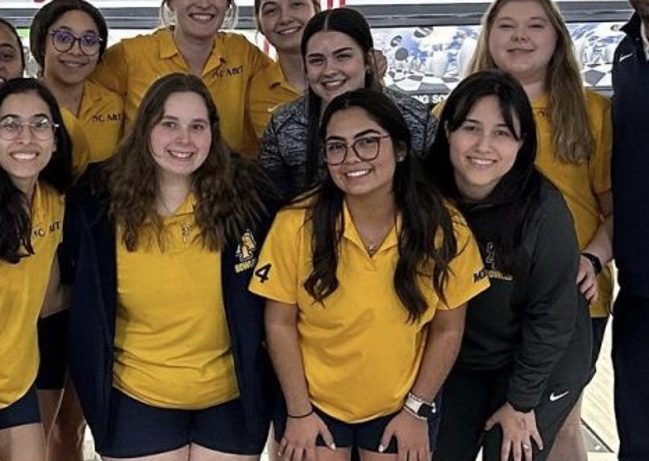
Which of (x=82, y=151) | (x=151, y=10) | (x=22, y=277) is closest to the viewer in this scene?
(x=22, y=277)

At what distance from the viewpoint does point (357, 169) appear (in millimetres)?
2031

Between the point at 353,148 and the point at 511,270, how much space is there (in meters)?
0.38

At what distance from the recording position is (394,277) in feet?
6.66

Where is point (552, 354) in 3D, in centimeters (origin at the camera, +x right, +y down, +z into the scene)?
(42, 23, 211)

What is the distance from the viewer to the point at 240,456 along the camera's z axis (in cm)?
219

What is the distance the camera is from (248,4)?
11.0 m

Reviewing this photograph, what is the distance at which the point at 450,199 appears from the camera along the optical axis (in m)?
2.14

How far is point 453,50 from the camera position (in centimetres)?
1113

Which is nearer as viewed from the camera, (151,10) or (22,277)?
(22,277)

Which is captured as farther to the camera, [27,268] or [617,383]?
[617,383]

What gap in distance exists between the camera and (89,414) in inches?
84.2

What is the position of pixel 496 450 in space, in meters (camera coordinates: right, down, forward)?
(0.33, 0.42, 2.19)

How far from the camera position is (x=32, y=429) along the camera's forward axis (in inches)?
82.3

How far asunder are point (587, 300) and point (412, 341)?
45 cm

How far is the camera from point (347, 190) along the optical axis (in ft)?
6.72

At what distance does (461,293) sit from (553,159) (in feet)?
1.43

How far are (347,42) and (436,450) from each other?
826 mm

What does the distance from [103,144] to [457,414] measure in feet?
3.18

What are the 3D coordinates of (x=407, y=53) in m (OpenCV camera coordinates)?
(0.80, -1.71, 11.15)

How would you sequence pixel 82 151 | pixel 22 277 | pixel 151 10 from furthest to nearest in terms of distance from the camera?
1. pixel 151 10
2. pixel 82 151
3. pixel 22 277

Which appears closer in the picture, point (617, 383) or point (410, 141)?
point (410, 141)

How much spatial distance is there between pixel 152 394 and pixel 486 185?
0.73m
